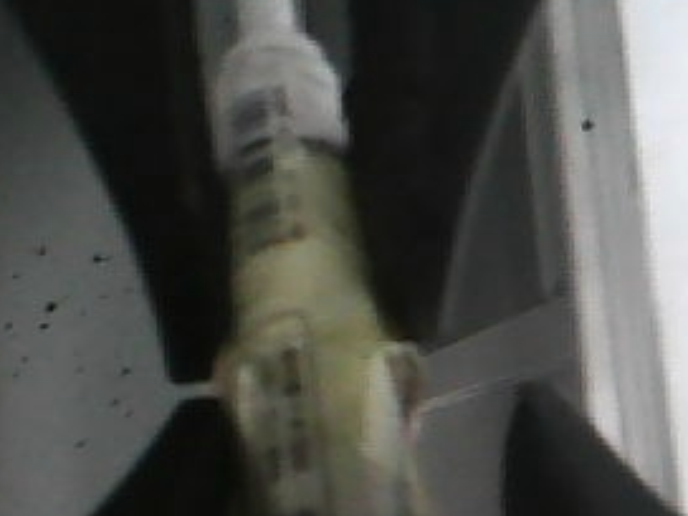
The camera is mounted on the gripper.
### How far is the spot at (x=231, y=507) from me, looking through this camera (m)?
0.099

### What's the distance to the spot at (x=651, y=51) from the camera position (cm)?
28.5

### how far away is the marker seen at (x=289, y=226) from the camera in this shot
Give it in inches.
4.4

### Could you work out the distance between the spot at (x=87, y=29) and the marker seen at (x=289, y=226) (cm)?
3.3

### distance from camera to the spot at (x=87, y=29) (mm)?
85

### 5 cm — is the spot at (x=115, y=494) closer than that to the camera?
no

